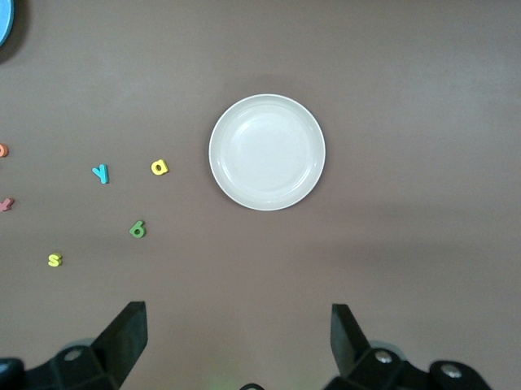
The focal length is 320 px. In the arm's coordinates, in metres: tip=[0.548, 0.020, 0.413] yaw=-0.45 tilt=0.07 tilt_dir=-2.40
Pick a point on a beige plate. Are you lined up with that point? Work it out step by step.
Beige plate: at (268, 151)
Going straight down, the gripper lands at: (260, 188)
Offset right in the picture ~ 0.015 m
Offset up in the picture ~ 0.066 m
Picture right, in the arm's axes = (cos(yaw), sin(yaw)) = (cos(-0.45), sin(-0.45)) = (0.900, -0.435)
Picture up, in the arm's axes = (-sin(yaw), cos(yaw)) = (0.435, 0.900)
Move = offset right * picture right + offset up * picture up = 0.015 * (0.900, -0.435) + 0.066 * (0.435, 0.900) = (0.042, 0.053) m
Target = tip + move = (0.548, 0.020) + (0.042, 0.053) = (0.590, 0.073) m
Length of the move = sqrt(0.042**2 + 0.053**2) = 0.068 m
Lined up (within 0.02 m)? 0.068 >= 0.02, so no
